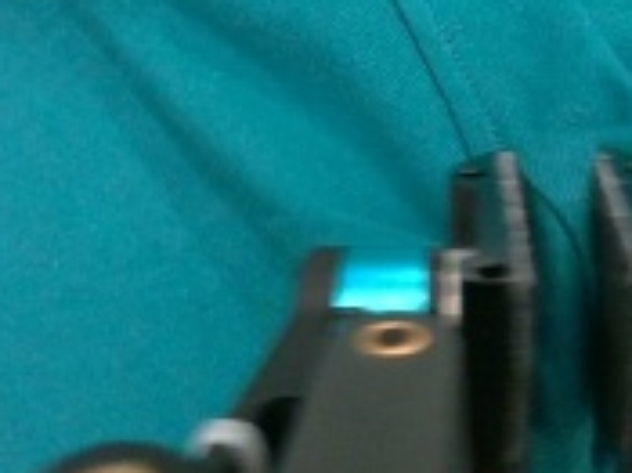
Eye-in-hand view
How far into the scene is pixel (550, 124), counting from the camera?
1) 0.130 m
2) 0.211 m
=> 1) 0.130 m
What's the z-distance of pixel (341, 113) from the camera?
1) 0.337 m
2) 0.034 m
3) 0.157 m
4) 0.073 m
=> 3) 0.157 m
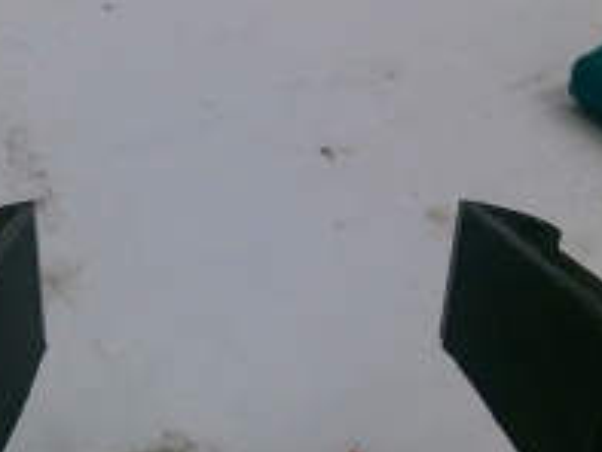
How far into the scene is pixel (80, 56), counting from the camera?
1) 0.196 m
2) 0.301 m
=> 2) 0.301 m
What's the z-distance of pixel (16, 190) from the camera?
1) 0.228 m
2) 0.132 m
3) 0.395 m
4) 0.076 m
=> 1) 0.228 m
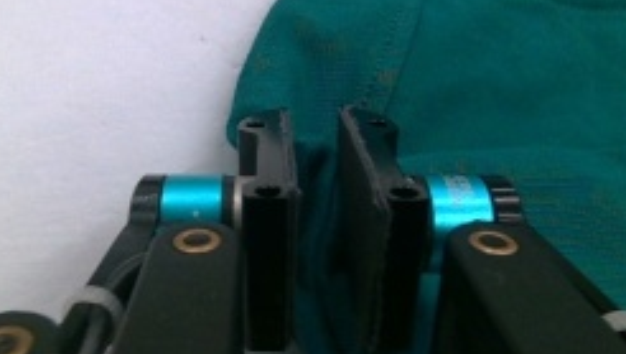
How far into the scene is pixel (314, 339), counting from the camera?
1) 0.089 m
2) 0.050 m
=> 1) 0.089 m
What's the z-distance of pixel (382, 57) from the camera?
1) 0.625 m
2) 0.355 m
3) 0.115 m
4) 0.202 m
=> 3) 0.115 m
